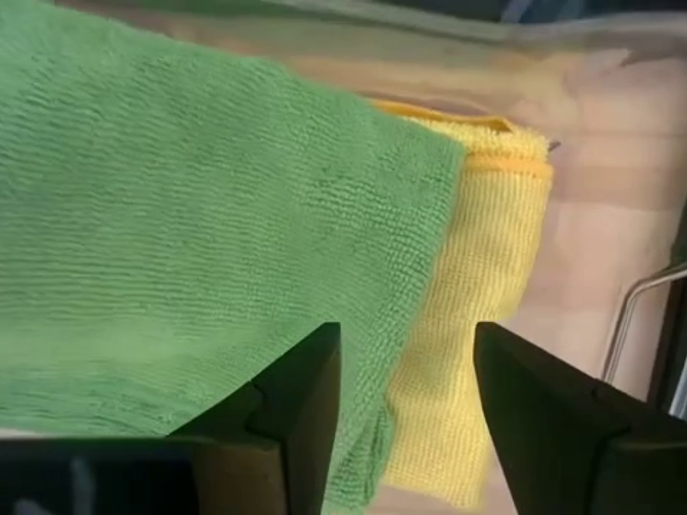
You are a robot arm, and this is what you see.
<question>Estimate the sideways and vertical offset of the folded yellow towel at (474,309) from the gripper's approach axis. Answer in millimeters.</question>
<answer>Right by 30 millimeters / down by 24 millimeters</answer>
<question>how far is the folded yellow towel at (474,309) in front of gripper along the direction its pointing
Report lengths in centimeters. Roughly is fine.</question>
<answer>Approximately 6 centimeters</answer>
